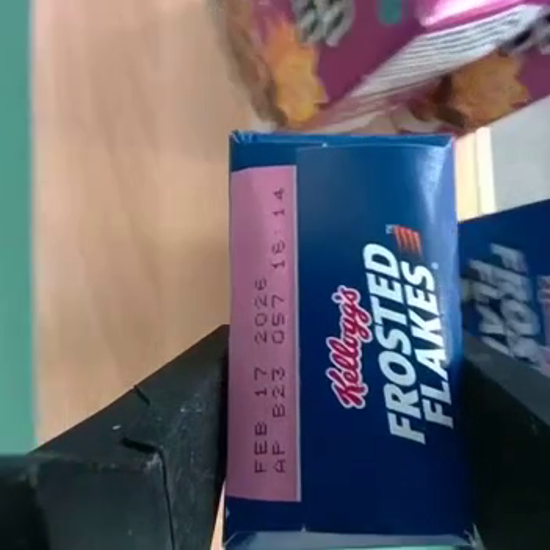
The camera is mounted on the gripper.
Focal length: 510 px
State the lateral offset of the blue cereal box seen at x=348, y=470 with respect to the gripper tips. Give it in millimetres. -> It comes to 3 mm left.
Am I, at my fingertips, closer than 140 mm to the pink Raisin Bran cereal box seen at x=343, y=49? (yes/no) -> yes
